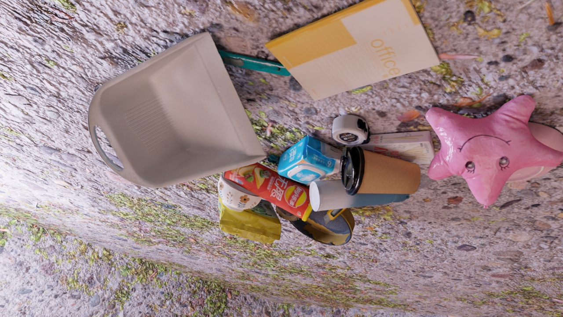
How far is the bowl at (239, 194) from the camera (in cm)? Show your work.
Edges: (218, 180), (257, 205)
Physical size parallel to the image plane ≈ 11.0 cm
Size in pixels = √((257 - 218)² + (205 - 180)²) = 46 px
Focal length ≈ 400 px
Depth = focal length · physical size / size in pixels = 400 · 11.0 / 46 = 95.7 cm
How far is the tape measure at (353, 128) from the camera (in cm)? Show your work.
Edges: (331, 132), (370, 132)
Physical size parallel to the image plane ≈ 7.1 cm
Size in pixels = 370 - 331 = 39 px
Depth = focal length · physical size / size in pixels = 400 · 7.1 / 39 = 72.8 cm
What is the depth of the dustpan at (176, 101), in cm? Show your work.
Edges: (100, 156), (237, 93)
Physical size parallel to the image plane ≈ 25.1 cm
Size in pixels = √((237 - 100)² + (156 - 93)²) = 151 px
Depth = focal length · physical size / size in pixels = 400 · 25.1 / 151 = 66.5 cm
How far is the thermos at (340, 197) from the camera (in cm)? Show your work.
Edges: (310, 203), (409, 195)
Physical size parallel to the image plane ≈ 21.3 cm
Size in pixels = √((409 - 310)² + (203 - 195)²) = 99 px
Depth = focal length · physical size / size in pixels = 400 · 21.3 / 99 = 86.1 cm
